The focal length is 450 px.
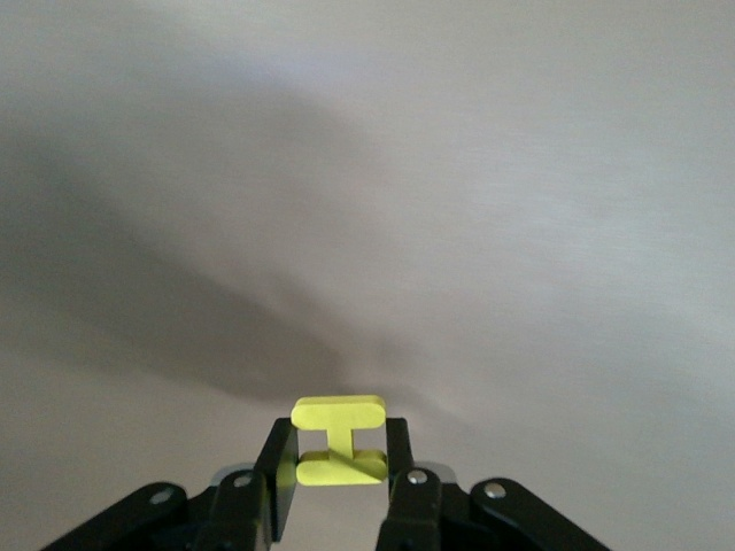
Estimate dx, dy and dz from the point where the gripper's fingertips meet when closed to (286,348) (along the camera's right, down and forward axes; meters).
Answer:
(-0.025, -0.030, 0.024)

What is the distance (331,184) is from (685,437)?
19.1 cm

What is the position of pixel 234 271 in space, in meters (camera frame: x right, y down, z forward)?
(-0.055, -0.002, 0.181)

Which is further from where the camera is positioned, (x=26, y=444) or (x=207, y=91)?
(x=26, y=444)

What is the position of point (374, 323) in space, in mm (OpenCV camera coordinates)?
(2, 19, 185)

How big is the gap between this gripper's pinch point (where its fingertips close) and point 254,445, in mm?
57

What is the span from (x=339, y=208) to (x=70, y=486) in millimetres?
180

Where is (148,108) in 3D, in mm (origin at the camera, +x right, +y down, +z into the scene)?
(-84, -64, 167)

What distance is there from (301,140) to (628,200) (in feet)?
0.43

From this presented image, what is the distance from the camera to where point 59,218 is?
0.18 metres

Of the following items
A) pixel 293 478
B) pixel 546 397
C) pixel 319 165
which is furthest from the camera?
pixel 546 397

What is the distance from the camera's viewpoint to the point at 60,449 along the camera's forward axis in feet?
0.66

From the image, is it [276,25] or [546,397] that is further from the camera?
[546,397]

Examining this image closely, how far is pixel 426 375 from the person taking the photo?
190mm

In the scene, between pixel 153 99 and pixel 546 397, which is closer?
pixel 153 99

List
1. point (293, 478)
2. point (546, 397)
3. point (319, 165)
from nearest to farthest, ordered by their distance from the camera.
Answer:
1. point (293, 478)
2. point (319, 165)
3. point (546, 397)

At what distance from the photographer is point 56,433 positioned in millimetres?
198

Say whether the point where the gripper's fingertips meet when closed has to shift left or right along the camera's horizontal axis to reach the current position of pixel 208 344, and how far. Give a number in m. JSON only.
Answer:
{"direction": "left", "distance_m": 0.058}

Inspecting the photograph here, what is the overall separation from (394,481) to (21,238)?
175mm

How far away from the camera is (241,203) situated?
6.88 inches

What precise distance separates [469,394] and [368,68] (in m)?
0.14

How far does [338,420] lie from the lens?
5.60 inches

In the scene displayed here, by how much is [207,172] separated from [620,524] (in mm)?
242

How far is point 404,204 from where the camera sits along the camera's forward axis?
0.572 feet

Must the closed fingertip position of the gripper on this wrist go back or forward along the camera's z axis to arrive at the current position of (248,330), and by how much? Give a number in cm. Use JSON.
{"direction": "forward", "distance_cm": 2.2}

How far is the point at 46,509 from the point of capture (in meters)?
0.21

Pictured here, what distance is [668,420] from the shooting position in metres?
0.19
